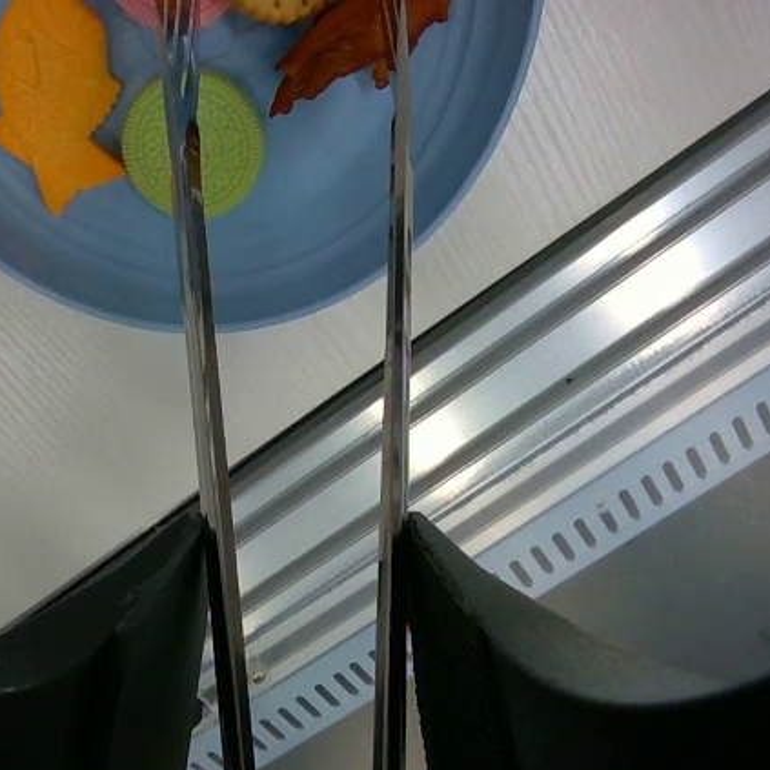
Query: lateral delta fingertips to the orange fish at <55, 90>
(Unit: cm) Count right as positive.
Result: -7.3
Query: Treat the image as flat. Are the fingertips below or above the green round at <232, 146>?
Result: below
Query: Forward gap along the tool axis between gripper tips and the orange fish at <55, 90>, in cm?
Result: 12.8
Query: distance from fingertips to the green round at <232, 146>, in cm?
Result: 13.4
